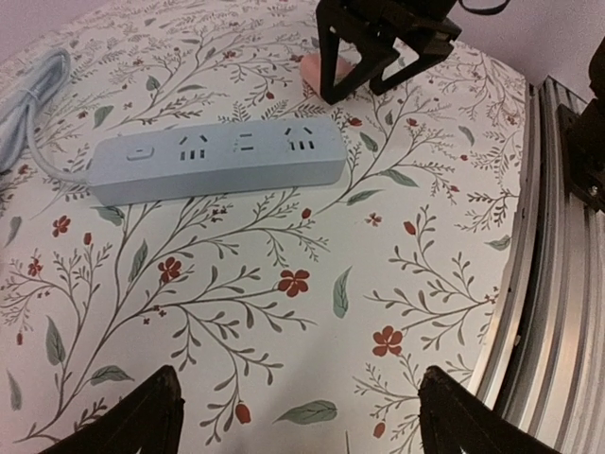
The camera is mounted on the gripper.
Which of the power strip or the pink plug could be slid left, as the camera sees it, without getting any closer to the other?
the power strip
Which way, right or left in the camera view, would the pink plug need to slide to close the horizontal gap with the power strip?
left
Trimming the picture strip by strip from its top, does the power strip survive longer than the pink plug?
yes
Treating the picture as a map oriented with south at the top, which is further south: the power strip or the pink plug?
the pink plug
